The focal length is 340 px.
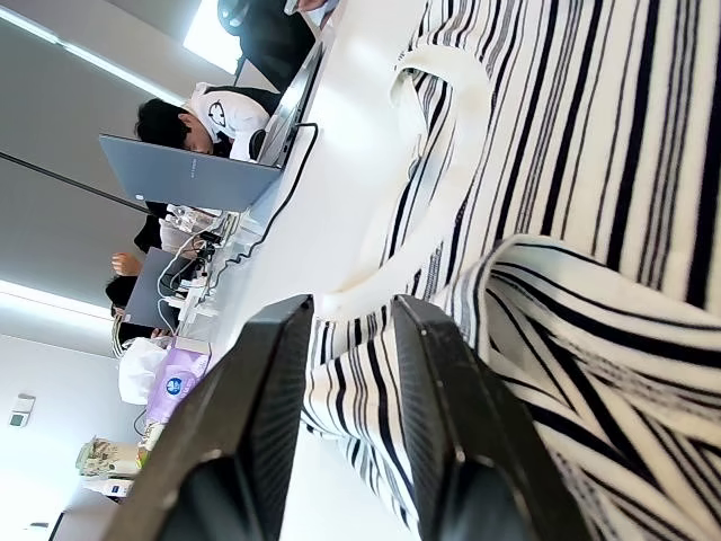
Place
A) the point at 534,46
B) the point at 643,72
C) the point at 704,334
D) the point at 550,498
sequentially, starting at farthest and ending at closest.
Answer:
the point at 534,46 > the point at 643,72 > the point at 704,334 > the point at 550,498

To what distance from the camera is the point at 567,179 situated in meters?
0.10

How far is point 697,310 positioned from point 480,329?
0.143 ft

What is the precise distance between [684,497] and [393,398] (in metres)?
0.08

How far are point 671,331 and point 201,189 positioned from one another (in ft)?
2.26

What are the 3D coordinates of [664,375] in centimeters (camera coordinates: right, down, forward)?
(6.2, 1.8, 7.0)

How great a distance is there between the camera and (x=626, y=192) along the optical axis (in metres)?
0.09

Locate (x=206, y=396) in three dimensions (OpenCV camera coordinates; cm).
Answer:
(-2.8, 1.9, 6.2)

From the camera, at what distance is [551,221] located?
10.4cm

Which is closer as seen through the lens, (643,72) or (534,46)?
(643,72)

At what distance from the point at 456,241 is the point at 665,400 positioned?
83mm

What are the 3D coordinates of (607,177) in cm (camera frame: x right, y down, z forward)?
(6.8, -3.1, 9.5)

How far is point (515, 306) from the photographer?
9.9 cm

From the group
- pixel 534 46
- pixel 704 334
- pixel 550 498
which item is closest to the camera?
pixel 550 498

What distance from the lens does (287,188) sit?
52.3 cm

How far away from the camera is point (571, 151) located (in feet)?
0.35

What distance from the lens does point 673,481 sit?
0.06 metres

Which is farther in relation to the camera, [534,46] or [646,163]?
[534,46]

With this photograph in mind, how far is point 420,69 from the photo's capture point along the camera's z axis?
0.21 m

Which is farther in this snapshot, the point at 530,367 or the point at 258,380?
the point at 530,367

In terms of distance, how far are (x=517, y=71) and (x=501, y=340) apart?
120 mm

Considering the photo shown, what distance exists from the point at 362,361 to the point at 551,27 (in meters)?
0.16

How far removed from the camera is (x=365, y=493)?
0.14 m
